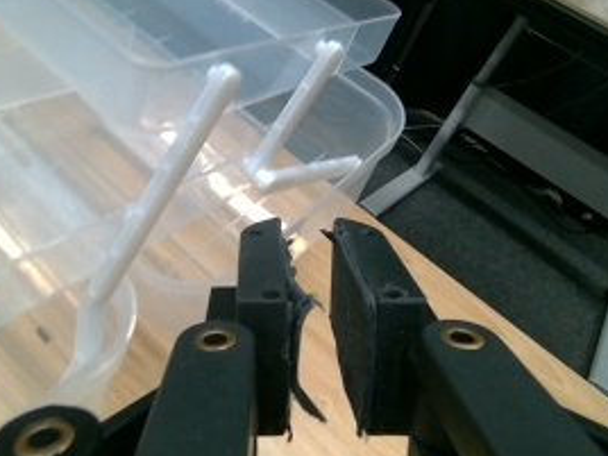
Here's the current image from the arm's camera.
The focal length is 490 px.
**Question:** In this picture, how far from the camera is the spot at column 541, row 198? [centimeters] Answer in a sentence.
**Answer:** The range from the camera to the spot at column 541, row 198 is 188.4 cm.

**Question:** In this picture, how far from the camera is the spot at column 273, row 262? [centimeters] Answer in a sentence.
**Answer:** The range from the camera to the spot at column 273, row 262 is 9.0 cm.

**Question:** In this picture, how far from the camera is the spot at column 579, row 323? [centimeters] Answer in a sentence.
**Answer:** The range from the camera to the spot at column 579, row 323 is 150.5 cm.

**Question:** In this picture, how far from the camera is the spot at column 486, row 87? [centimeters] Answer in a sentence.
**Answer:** The range from the camera to the spot at column 486, row 87 is 149.6 cm.

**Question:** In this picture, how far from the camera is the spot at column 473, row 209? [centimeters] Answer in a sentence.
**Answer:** The range from the camera to the spot at column 473, row 209 is 172.1 cm.

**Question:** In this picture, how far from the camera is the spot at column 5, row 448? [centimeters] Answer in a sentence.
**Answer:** The range from the camera to the spot at column 5, row 448 is 5.1 cm.

